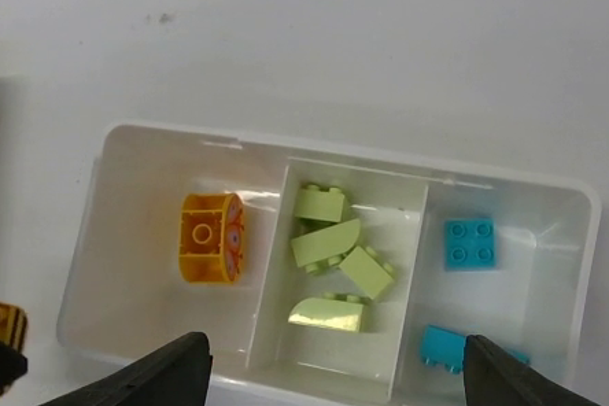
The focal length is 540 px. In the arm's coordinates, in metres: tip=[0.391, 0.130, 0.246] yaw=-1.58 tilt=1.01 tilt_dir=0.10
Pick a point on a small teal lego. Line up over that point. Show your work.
Small teal lego: pixel (469, 239)
Spot straight below the gripper: (396, 347)
Gap right in the picture: about 0.044 m
Gap up in the picture: about 0.069 m
Picture right, in the arm's axes = (cos(yaw), sin(yaw)) = (cos(-1.58), sin(-1.58)) = (-0.009, -1.000)
Picture up, in the arm's axes = (-sin(yaw), cos(yaw)) = (1.000, -0.009)
Move = gap right * picture right + gap up * picture up = 0.044 * (-0.009, -1.000) + 0.069 * (1.000, -0.009) = (0.069, -0.045) m
Target = tip + move = (0.391, 0.130) + (0.069, -0.045) = (0.460, 0.085) m
Length of the move = sqrt(0.069^2 + (-0.045)^2) = 0.082 m
Lined up before the move (within 0.02 m)? 0.082 >= 0.02, so no
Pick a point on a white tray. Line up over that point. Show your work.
White tray: pixel (128, 302)
Spot straight below the gripper: (396, 347)
Gap right in the picture: about -0.179 m
Gap up in the picture: about 0.028 m
Picture right, in the arm's axes = (cos(yaw), sin(yaw)) = (cos(-1.58), sin(-1.58)) = (-0.009, -1.000)
Picture up, in the arm's axes = (-sin(yaw), cos(yaw)) = (1.000, -0.009)
Move = gap right * picture right + gap up * picture up = -0.179 * (-0.009, -1.000) + 0.028 * (1.000, -0.009) = (0.030, 0.179) m
Target = tip + move = (0.391, 0.130) + (0.030, 0.179) = (0.421, 0.309) m
Length of the move = sqrt(0.030^2 + 0.179^2) = 0.181 m
Lined up before the move (within 0.02 m)? 0.181 >= 0.02, so no
